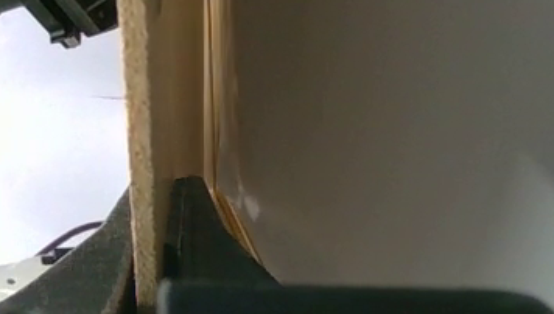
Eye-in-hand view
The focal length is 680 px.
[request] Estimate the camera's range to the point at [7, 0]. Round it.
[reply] The camera is 37 cm from the point at [7, 0].
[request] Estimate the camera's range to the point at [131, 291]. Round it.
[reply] The camera is 8 cm from the point at [131, 291].
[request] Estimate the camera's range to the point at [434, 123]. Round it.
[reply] The camera is 20 cm from the point at [434, 123].
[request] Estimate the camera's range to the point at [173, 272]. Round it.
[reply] The camera is 9 cm from the point at [173, 272].
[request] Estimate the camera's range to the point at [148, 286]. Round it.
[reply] The camera is 9 cm from the point at [148, 286].
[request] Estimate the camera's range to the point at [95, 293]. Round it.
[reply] The camera is 8 cm from the point at [95, 293].
